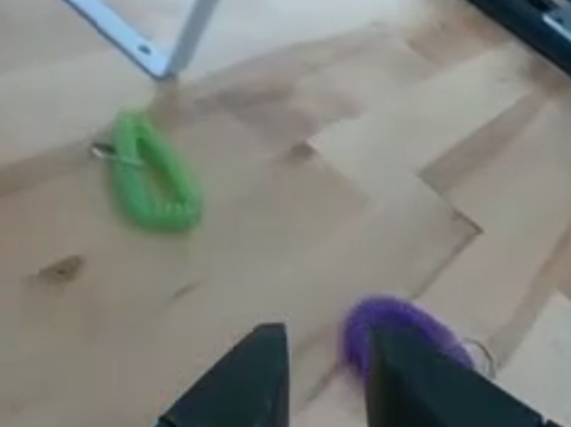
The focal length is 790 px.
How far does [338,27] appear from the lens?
48.9 cm

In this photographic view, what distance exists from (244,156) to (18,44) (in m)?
0.11

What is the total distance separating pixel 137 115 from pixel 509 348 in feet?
0.59

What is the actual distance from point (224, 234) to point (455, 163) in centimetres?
17.4

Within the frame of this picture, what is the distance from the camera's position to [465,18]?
0.60 m

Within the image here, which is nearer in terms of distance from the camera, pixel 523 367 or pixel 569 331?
pixel 523 367

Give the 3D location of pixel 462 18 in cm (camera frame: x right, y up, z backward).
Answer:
(13.4, 14.8, -60.1)

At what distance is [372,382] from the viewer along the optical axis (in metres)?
0.10

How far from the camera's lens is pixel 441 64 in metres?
0.52

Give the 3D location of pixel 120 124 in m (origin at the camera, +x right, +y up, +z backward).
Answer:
(-0.064, 0.034, -0.304)

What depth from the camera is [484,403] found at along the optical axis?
0.08 metres

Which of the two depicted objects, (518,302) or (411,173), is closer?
(518,302)

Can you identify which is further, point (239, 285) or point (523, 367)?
point (523, 367)

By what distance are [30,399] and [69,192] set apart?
8.7cm

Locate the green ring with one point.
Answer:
(151, 185)

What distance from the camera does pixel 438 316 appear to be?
1.056 feet

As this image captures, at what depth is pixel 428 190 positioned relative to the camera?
0.39m

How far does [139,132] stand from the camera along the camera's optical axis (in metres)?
0.31
